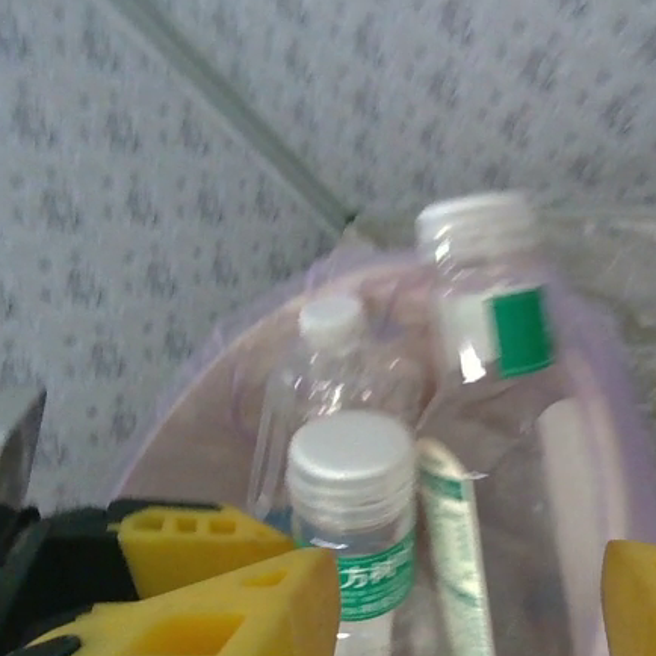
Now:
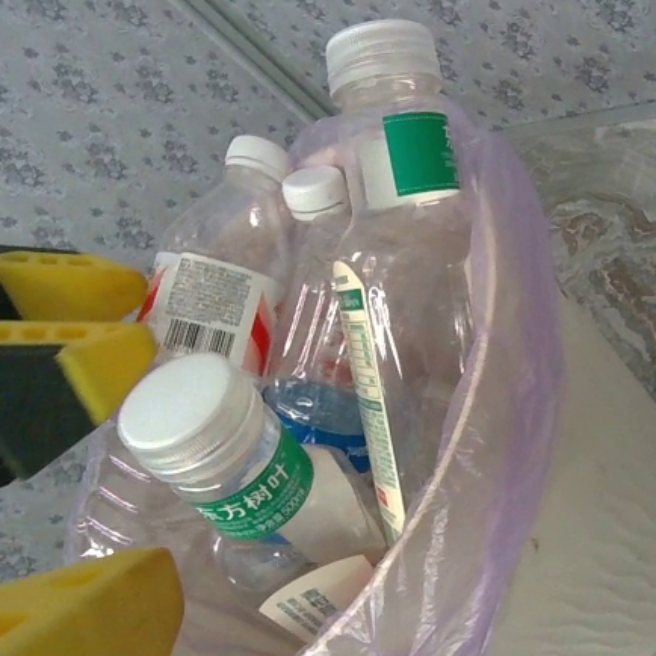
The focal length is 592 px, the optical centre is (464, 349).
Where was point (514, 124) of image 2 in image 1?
hidden
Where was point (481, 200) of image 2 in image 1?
[590, 390]
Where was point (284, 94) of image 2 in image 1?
[259, 150]
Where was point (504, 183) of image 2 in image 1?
[607, 367]
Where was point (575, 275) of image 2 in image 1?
hidden
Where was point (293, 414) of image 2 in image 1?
hidden
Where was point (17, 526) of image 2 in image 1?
out of view
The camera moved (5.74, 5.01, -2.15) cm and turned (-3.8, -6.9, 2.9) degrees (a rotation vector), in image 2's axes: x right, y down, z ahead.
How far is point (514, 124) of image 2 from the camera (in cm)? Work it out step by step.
In image 1: hidden, so can't triangulate
Depth by eye ~ 74.1 cm
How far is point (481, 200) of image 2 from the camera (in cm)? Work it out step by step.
In image 1: (590, 390)
Lens distortion: small
Without the rotation = (590, 390) rotated by (3.8, 6.9, -2.9) degrees = (668, 343)
Disparity in x = 668 - 481 = 187 px
Pixels from centre = 668 - 464 = 204 px
Depth = (focal length * move right - pixels from centre * move ahead) / disparity = (592 * 5.74 - 204 * (-2.15)) / 187 = (3398.08 - (-438.6)) / 187 = 3836.68 / 187 = 20.5 cm
